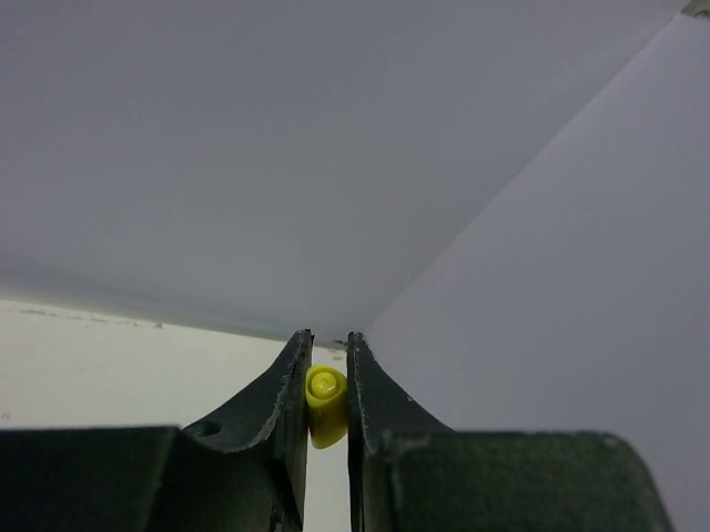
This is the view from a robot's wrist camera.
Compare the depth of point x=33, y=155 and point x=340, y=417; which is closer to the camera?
Point x=340, y=417
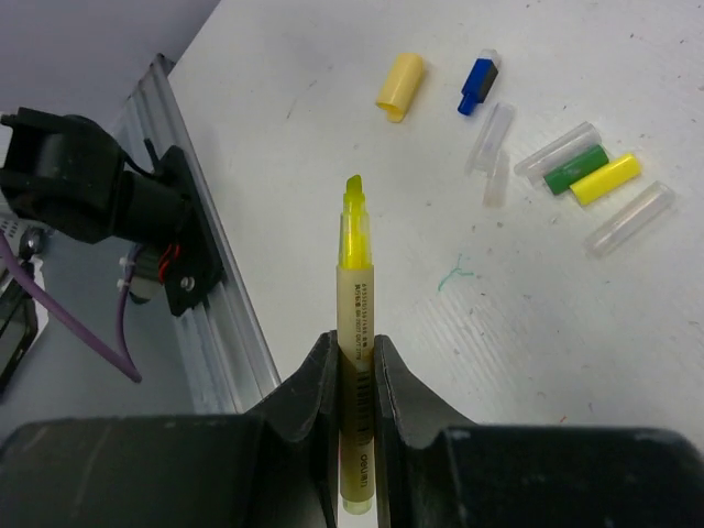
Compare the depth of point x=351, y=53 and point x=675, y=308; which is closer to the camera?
Point x=675, y=308
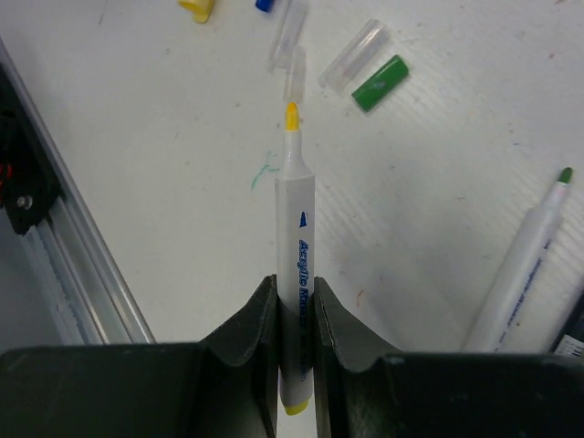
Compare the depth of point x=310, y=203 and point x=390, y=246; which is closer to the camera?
Point x=310, y=203
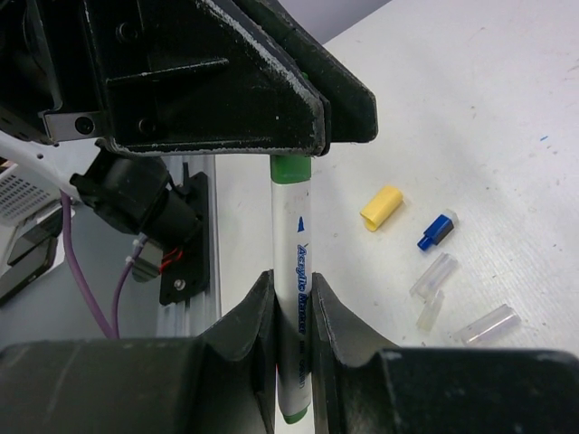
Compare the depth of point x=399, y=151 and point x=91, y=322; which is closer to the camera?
Point x=399, y=151
